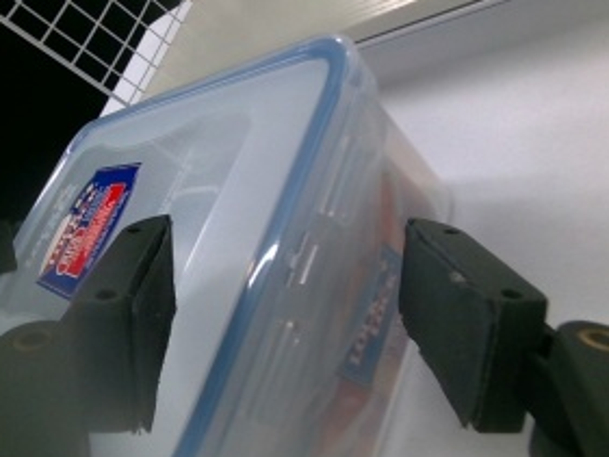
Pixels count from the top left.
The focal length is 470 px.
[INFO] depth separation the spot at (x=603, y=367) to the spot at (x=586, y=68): 87 mm.
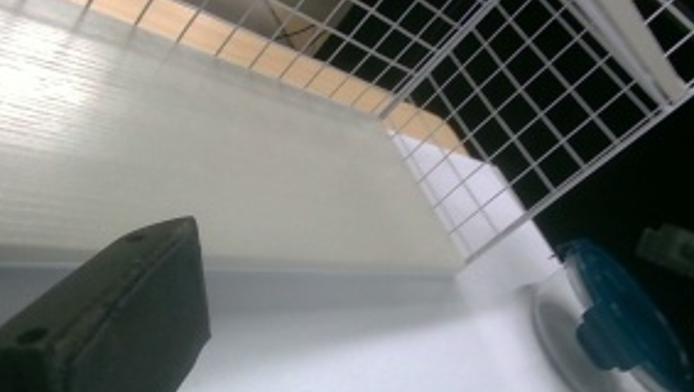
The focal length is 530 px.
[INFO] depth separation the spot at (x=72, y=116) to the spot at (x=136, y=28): 66 mm.
